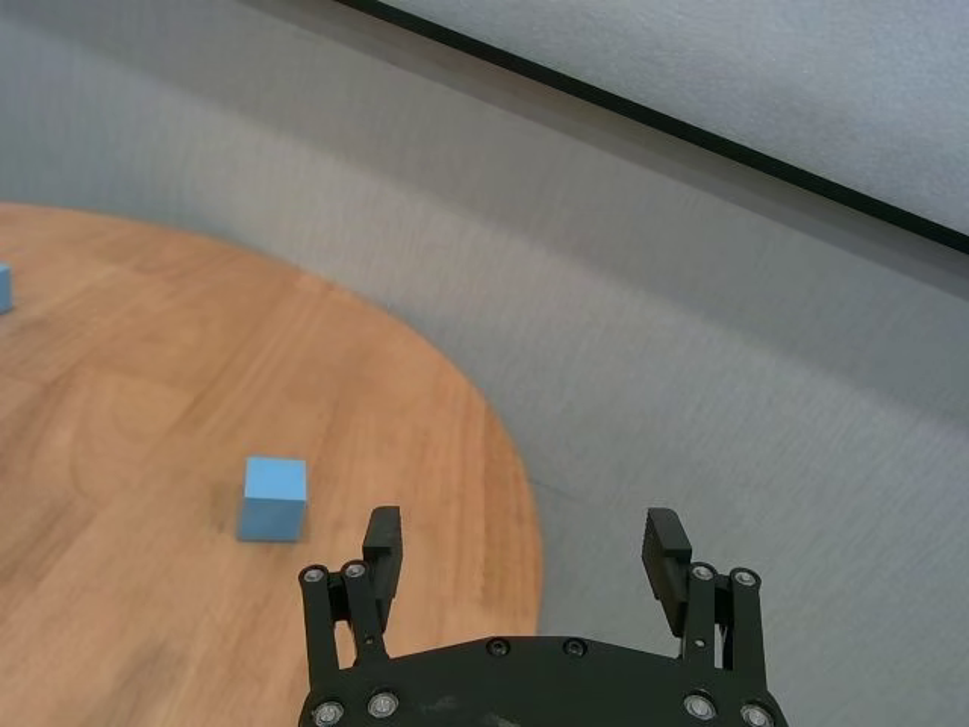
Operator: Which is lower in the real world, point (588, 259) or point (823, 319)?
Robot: point (588, 259)
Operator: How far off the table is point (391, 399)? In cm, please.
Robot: 0.0
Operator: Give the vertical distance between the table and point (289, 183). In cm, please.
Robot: 7.7
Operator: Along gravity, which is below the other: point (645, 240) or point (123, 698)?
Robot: point (123, 698)
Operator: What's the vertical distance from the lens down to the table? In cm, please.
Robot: 25.0
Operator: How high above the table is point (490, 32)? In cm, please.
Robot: 25.7
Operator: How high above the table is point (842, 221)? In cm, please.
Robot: 22.3
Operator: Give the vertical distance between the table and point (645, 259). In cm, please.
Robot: 13.9
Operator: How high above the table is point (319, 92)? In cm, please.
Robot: 16.5
